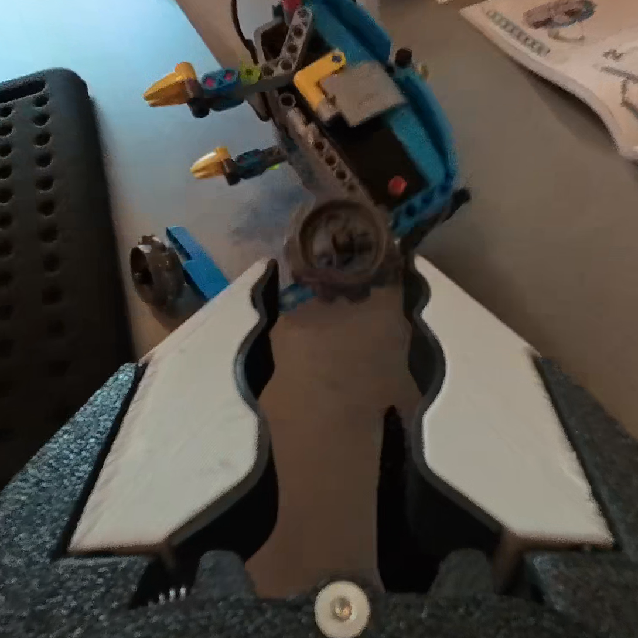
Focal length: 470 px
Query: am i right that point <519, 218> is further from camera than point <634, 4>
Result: No
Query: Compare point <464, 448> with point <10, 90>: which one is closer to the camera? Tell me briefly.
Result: Weighing point <464, 448> against point <10, 90> for camera distance, the nearer is point <464, 448>.
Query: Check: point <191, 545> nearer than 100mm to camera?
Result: Yes
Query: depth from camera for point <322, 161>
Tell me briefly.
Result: From where the picture was taken, point <322, 161> is about 192mm away.
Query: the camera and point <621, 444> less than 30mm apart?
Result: No
